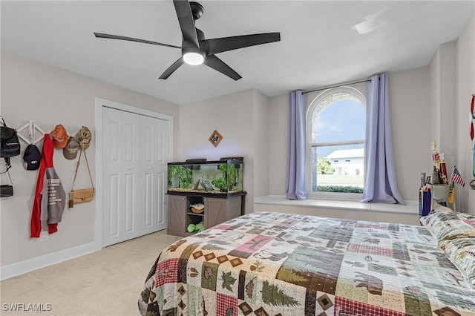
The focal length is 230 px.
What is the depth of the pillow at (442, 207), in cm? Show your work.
Edges: (433, 203), (452, 211)
Actual size: about 18.6 cm
Size in pixels = sqrt((452 - 433)^2 + (211 - 203)^2) = 21 px
Distance from the camera = focal length * actual size / size in pixels = 230 * 18.6 / 21 = 203.7 cm
